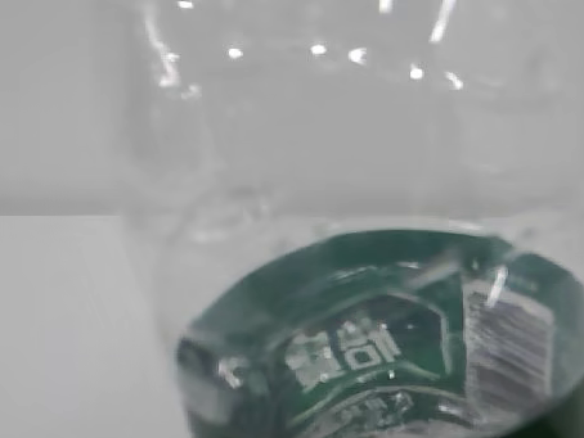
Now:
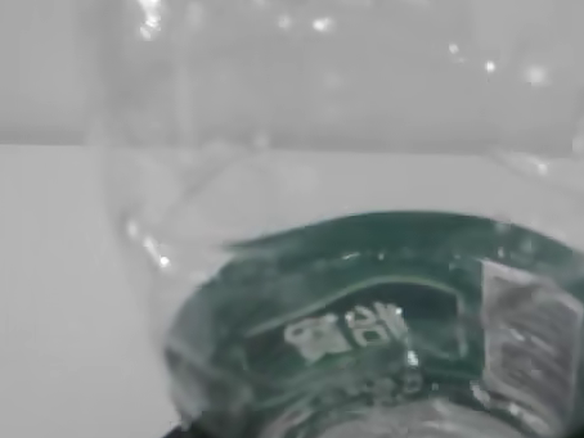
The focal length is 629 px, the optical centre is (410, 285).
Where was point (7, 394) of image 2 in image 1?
out of view
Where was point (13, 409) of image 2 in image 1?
out of view
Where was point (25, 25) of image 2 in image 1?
out of view
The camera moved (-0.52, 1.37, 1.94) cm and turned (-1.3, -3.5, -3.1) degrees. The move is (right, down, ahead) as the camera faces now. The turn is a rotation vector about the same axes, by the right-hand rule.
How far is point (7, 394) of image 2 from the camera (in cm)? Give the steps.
Same point in image 1: out of view, so can't triangulate
Depth ≈ 20.0 cm
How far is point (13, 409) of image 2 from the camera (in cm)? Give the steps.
Same point in image 1: out of view, so can't triangulate
Depth ≈ 19.5 cm
